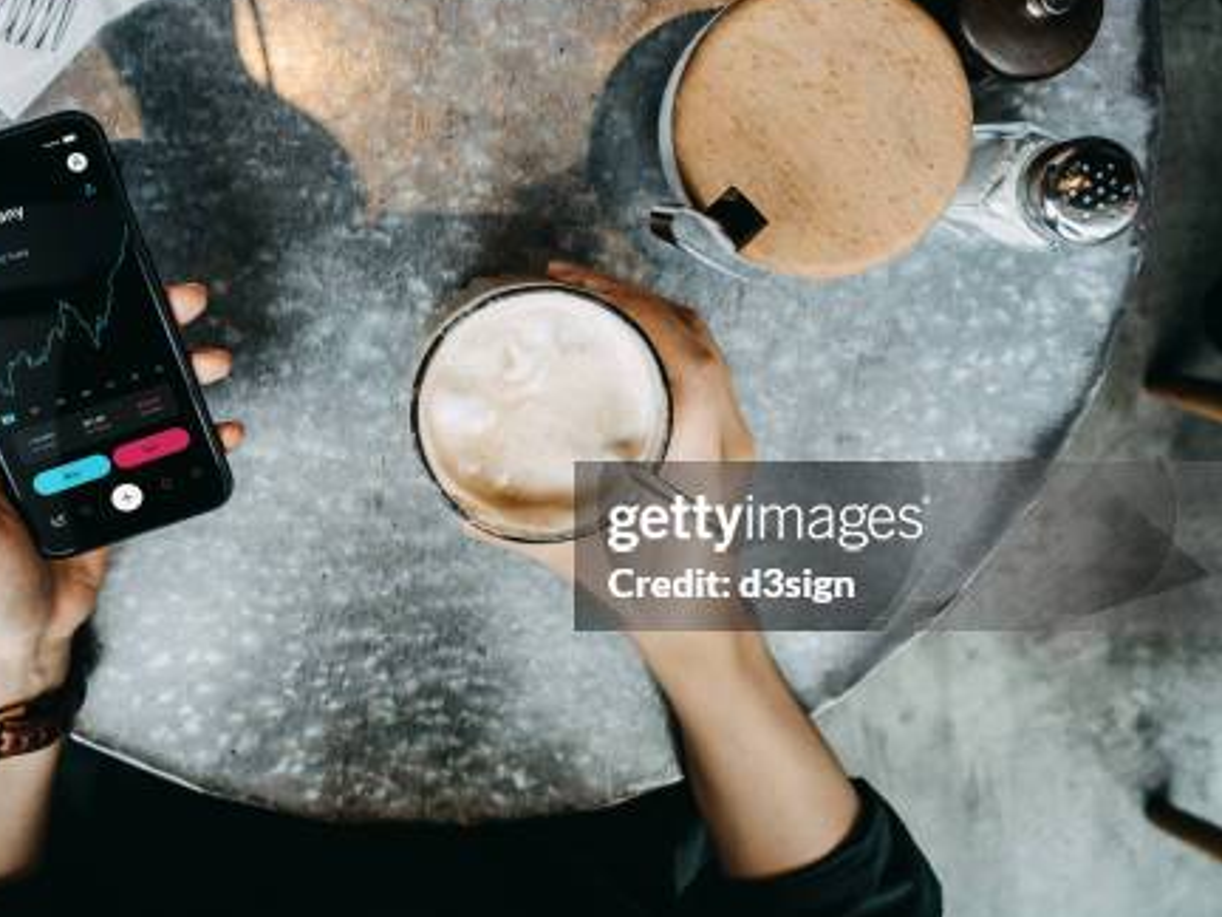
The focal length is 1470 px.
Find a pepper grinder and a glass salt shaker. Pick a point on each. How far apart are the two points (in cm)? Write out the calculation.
Pepper grinder: at (1016, 4), depth ≈ 50.6 cm
Glass salt shaker: at (1048, 188), depth ≈ 49.9 cm
Gap in the image plane ≈ 6.4 cm
Depth gap = 50.6 − 49.9 = 0.7 cm
Distance = √(gap in the image plane² + depth gap²) = √(6.4² + 0.7²) = 6.4 cm
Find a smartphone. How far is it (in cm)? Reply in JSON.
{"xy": [60, 329], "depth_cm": 53.1}
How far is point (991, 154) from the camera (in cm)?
53.2
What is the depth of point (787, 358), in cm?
57.8
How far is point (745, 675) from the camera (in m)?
0.587
